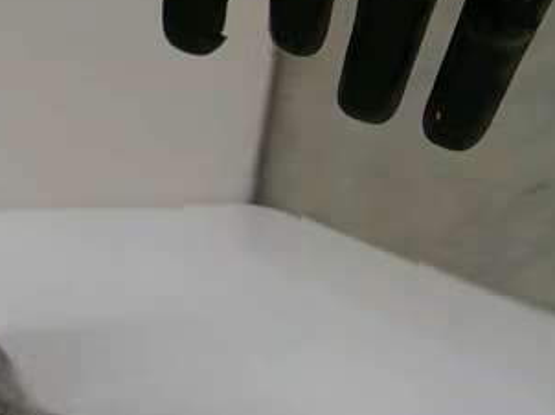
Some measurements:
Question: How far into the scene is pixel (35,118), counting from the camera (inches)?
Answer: Around 28.4 inches.

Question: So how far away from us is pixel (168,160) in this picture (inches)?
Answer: Around 32.8 inches.

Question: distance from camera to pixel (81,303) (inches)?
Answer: Around 19.5 inches.

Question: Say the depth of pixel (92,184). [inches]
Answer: Around 30.6 inches.

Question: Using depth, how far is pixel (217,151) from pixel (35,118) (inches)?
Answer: Around 9.2 inches.

